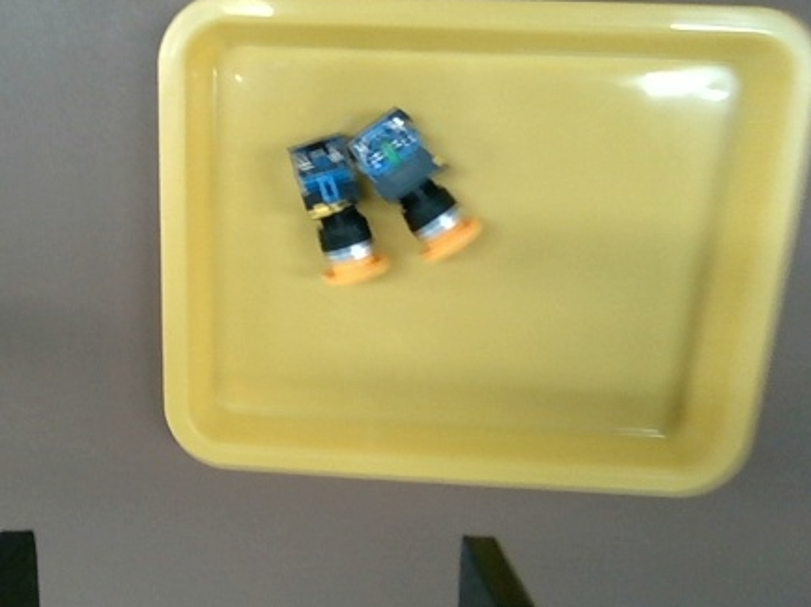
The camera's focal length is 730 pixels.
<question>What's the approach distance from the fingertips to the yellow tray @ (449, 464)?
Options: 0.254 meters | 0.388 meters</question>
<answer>0.254 meters</answer>
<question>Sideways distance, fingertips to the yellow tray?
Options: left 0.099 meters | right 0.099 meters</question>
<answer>right 0.099 meters</answer>
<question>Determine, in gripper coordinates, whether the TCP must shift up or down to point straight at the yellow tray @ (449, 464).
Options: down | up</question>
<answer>down</answer>
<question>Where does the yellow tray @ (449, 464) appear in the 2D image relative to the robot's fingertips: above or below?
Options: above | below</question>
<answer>above</answer>
